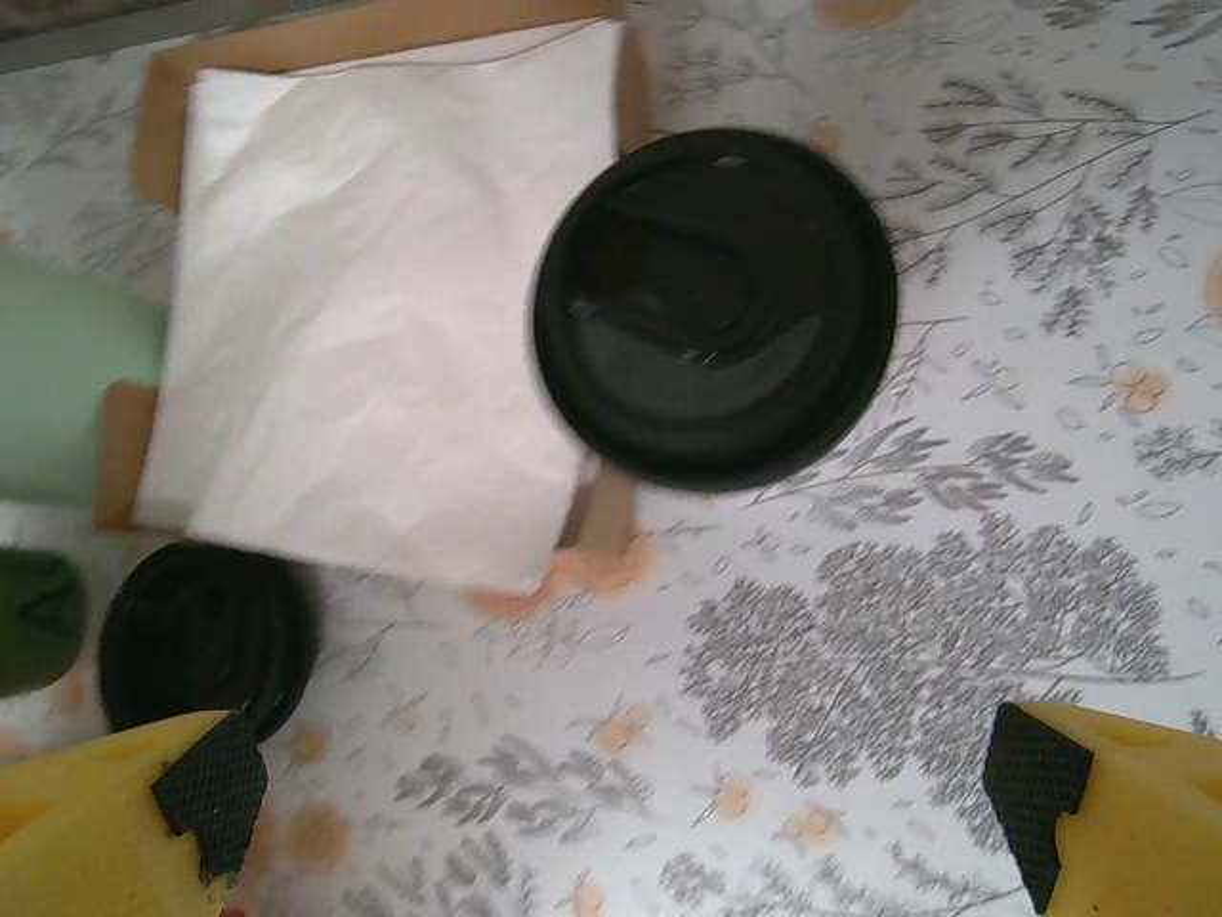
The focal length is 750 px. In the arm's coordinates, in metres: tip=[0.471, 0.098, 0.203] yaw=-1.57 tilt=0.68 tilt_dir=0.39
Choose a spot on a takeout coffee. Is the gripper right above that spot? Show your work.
Takeout coffee: at (716, 306)
Going straight down, the gripper lands at: (770, 643)
Offset right in the image ≈ 0.005 m (measured in the arm's xy plane; from this camera angle, the point appears left of the landing spot)
Offset up in the image ≈ 0.080 m
Image right, in the arm's axes = (cos(yaw), sin(yaw)) = (cos(-1.57), sin(-1.57)) = (0.001, -1.000)
Image up, in the arm's axes = (-sin(yaw), cos(yaw)) = (1.000, 0.001)
Move = offset right × image right + offset up × image up = 0.005 × (0.001, -1.000) + 0.080 × (1.000, 0.001) = (0.080, -0.005) m
New position = tip + move = (0.471, 0.098) + (0.080, -0.005) = (0.551, 0.093) m
Distance to move = √(0.080² + (-0.005)²) = 0.080 m
Lined up (within 0.02 m)? 0.080 ≥ 0.02, so no
